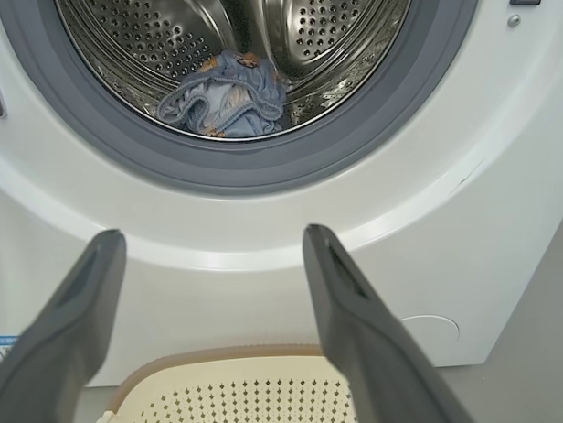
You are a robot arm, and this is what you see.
How much farther off is point (318,51) than point (237,357)? I need it in cm.
17.8 cm
the depth at point (354,307)? I need it in cm.
8.5 cm
Pick the farther one: point (226,122) or point (58,251).
point (226,122)
How far is point (354,307) away from point (226,122)? I need it in cm.
37.9 cm
Distance of point (9,257) from the lens? I need it in cm.
36.6 cm
For the log: distance between point (318,51) and point (414,213)? I need it in cm.
32.5 cm
